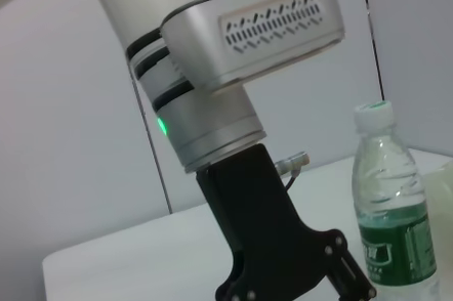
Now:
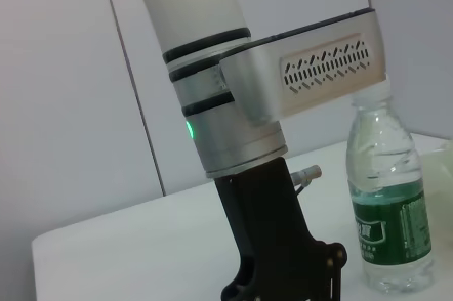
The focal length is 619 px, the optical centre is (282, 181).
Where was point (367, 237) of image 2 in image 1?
[373, 258]
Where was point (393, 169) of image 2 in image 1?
[397, 193]
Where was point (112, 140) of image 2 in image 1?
[119, 160]
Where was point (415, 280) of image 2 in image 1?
[421, 300]
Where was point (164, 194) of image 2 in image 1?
[170, 211]
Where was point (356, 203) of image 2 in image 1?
[362, 226]
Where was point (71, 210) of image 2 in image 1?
[79, 229]
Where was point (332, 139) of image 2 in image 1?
[335, 156]
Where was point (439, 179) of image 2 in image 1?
[442, 198]
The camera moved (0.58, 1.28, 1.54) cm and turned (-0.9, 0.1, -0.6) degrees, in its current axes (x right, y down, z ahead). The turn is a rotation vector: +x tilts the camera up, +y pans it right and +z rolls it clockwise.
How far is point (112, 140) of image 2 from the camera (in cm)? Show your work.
In image 1: (119, 160)
Lens distortion: small
Without the rotation = (119, 160) rotated by (0.9, -0.1, 0.6) degrees = (118, 149)
Parallax in y = 149 - 140 = 9 px, too small to triangulate
Depth by eye ≈ 91.3 cm
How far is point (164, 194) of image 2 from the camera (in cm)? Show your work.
In image 1: (170, 211)
Lens distortion: small
Without the rotation = (170, 211) rotated by (0.9, -0.1, 0.6) degrees = (169, 200)
Parallax in y = 200 - 194 = 6 px, too small to triangulate
Depth by eye ≈ 96.0 cm
